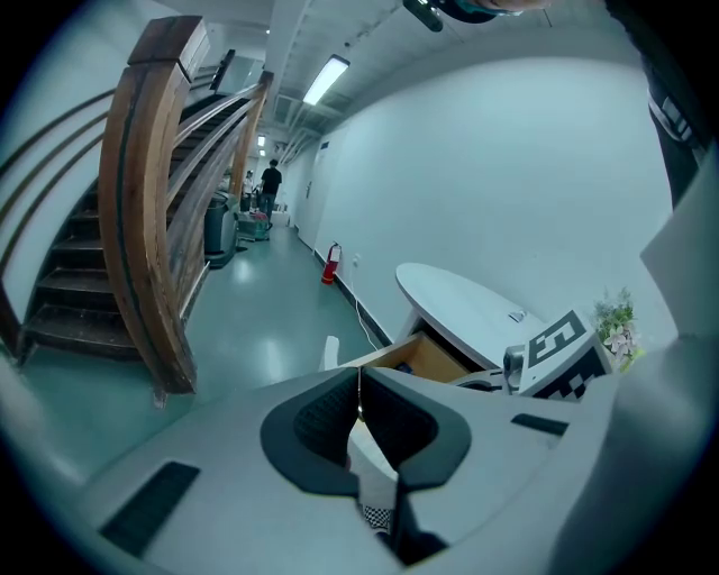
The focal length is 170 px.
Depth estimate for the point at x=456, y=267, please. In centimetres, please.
About 84.5 centimetres.
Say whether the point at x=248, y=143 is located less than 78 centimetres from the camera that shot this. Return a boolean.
False
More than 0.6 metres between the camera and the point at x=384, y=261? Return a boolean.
True
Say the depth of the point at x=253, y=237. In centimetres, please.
About 255.1 centimetres.
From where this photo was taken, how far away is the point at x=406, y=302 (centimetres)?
About 116.5 centimetres.
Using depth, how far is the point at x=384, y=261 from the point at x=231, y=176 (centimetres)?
About 229.5 centimetres.
